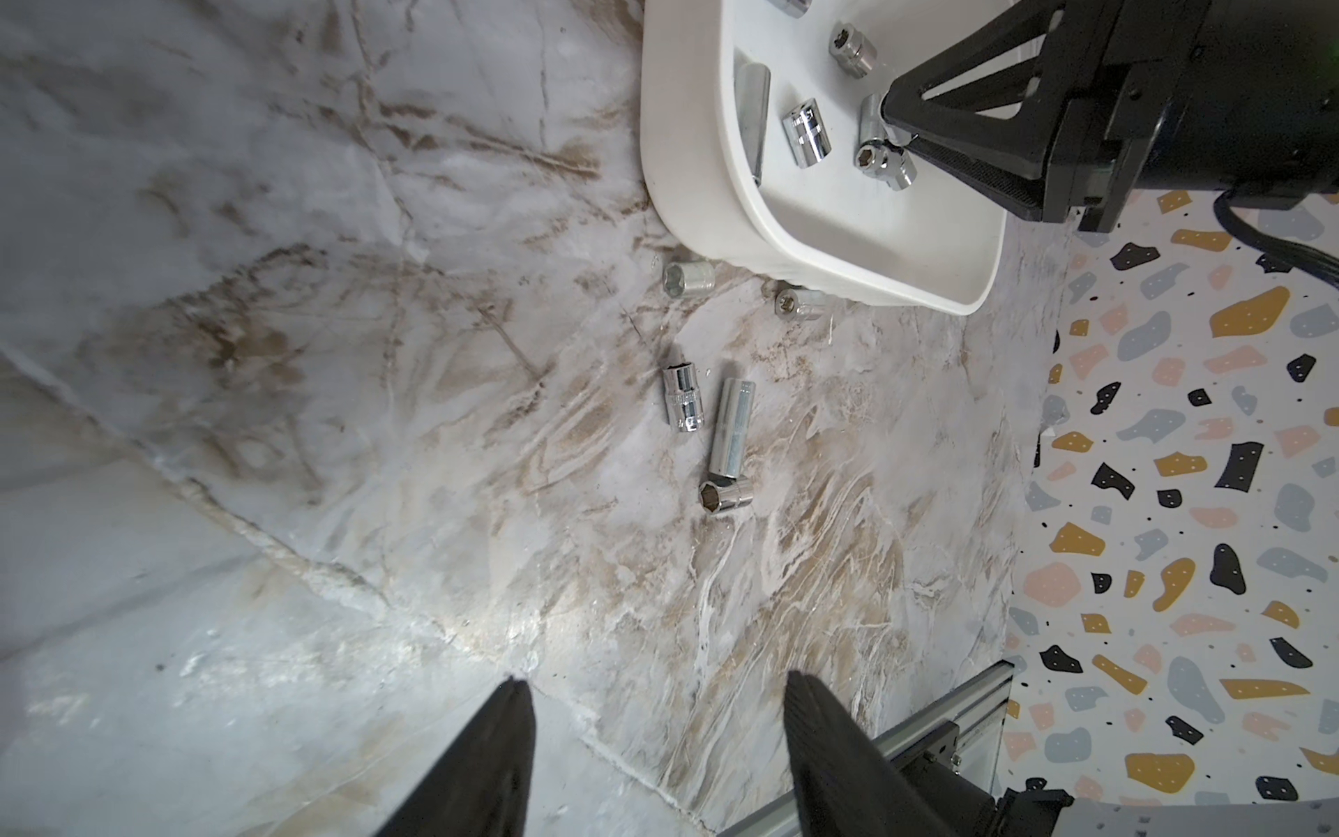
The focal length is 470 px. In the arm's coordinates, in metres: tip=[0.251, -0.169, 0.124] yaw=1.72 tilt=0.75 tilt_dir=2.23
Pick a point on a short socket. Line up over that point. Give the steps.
Short socket: pixel (682, 399)
Spot straight below the gripper: (480, 546)
Error right in the picture ≈ 0.088 m
Error up in the picture ≈ 0.050 m
Picture right, in the arm's axes = (cos(yaw), sin(yaw)) = (cos(1.72), sin(1.72)) = (-0.149, 0.989)
Picture up, in the arm's axes = (-sin(yaw), cos(yaw)) = (-0.989, -0.149)
Move = error right × picture right + error up × picture up = 0.088 × (-0.149, 0.989) + 0.050 × (-0.989, -0.149) = (-0.063, 0.080) m
New position = tip + move = (0.251, -0.169) + (-0.063, 0.080) = (0.188, -0.089) m
Length of the move = √((-0.063)² + 0.080²) = 0.102 m
Lined up to begin with (within 0.02 m)? 0.102 ≥ 0.02, so no
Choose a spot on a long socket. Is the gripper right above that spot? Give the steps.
Long socket: pixel (732, 427)
Spot straight below the gripper: (480, 546)
Error right in the picture ≈ 0.122 m
Error up in the picture ≈ 0.035 m
Picture right, in the arm's axes = (cos(yaw), sin(yaw)) = (cos(1.72), sin(1.72)) = (-0.149, 0.989)
Picture up, in the arm's axes = (-sin(yaw), cos(yaw)) = (-0.989, -0.149)
Move = error right × picture right + error up × picture up = 0.122 × (-0.149, 0.989) + 0.035 × (-0.989, -0.149) = (-0.053, 0.115) m
New position = tip + move = (0.251, -0.169) + (-0.053, 0.115) = (0.198, -0.054) m
Length of the move = √((-0.053)² + 0.115²) = 0.127 m
Lined up (within 0.02 m)? 0.127 ≥ 0.02, so no
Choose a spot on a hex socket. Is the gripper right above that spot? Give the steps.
Hex socket: pixel (724, 496)
Spot straight below the gripper: (480, 546)
Error right in the picture ≈ 0.128 m
Error up in the picture ≈ -0.001 m
Picture right, in the arm's axes = (cos(yaw), sin(yaw)) = (cos(1.72), sin(1.72)) = (-0.149, 0.989)
Picture up, in the arm's axes = (-sin(yaw), cos(yaw)) = (-0.989, -0.149)
Move = error right × picture right + error up × picture up = 0.128 × (-0.149, 0.989) + (-0.001) × (-0.989, -0.149) = (-0.018, 0.127) m
New position = tip + move = (0.251, -0.169) + (-0.018, 0.127) = (0.233, -0.042) m
Length of the move = √((-0.018)² + 0.127²) = 0.128 m
Lined up (within 0.02 m)? 0.128 ≥ 0.02, so no
